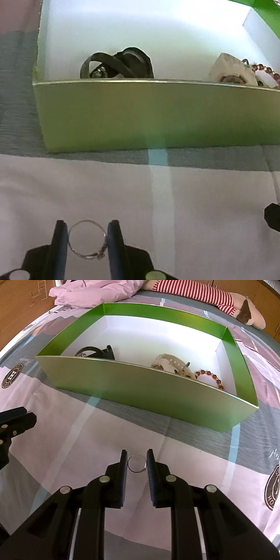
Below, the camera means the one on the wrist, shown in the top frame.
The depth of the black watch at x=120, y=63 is 21.4 cm.
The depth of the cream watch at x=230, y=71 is 21.6 cm.
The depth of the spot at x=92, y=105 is 14.3 cm.
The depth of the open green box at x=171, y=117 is 16.7 cm.
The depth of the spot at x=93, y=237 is 12.6 cm.
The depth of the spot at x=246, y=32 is 34.0 cm.
